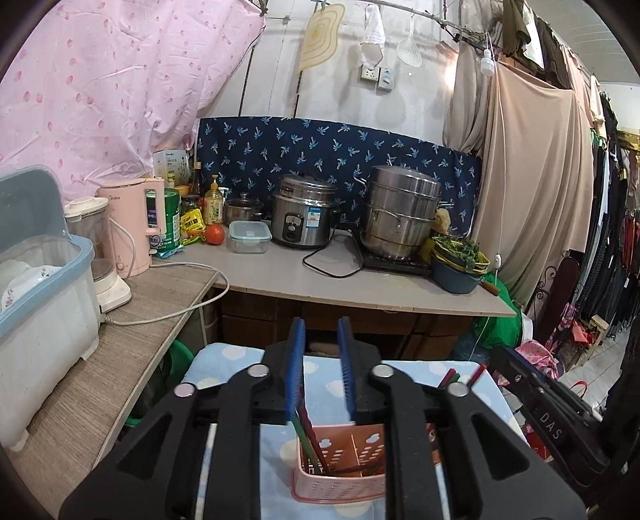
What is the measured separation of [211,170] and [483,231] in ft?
4.590

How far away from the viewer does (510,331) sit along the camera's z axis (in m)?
0.827

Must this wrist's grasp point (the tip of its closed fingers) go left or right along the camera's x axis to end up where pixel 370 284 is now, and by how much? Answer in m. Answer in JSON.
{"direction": "right", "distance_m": 0.157}

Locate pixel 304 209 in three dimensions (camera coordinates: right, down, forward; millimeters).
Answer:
(-59, -180, 864)

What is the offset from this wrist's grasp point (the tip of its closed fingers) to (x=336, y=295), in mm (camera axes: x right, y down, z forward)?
(44, 64, 545)

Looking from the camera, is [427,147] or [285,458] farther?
[427,147]

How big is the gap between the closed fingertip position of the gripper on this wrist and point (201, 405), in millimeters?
78

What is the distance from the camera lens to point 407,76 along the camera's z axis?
3.221 ft

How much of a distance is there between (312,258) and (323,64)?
989mm

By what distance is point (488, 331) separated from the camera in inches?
33.92

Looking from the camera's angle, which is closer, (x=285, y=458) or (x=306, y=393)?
(x=285, y=458)

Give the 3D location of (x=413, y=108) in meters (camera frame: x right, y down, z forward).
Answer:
(0.491, -0.798, 1.058)

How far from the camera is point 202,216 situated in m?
0.948

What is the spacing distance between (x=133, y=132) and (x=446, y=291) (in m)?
1.219

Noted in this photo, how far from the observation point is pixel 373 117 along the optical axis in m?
1.080

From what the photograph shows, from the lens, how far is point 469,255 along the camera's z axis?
71.7 centimetres

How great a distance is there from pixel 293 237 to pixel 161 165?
2.120ft

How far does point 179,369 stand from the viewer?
22.93 inches

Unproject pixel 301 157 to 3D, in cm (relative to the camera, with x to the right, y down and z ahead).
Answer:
(-9.1, -46.7, 105.8)

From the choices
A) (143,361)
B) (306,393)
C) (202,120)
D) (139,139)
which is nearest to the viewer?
(143,361)

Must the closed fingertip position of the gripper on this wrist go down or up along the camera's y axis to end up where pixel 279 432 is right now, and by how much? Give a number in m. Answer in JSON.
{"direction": "down", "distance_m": 0.237}

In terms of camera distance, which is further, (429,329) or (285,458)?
(429,329)

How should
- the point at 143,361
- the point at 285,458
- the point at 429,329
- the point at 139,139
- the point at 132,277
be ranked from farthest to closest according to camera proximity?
the point at 429,329, the point at 139,139, the point at 132,277, the point at 143,361, the point at 285,458

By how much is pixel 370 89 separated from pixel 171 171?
102.8 cm

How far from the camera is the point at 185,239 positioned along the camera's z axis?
2.608 feet

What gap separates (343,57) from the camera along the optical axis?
3.092 feet

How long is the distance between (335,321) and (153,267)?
23.37 inches
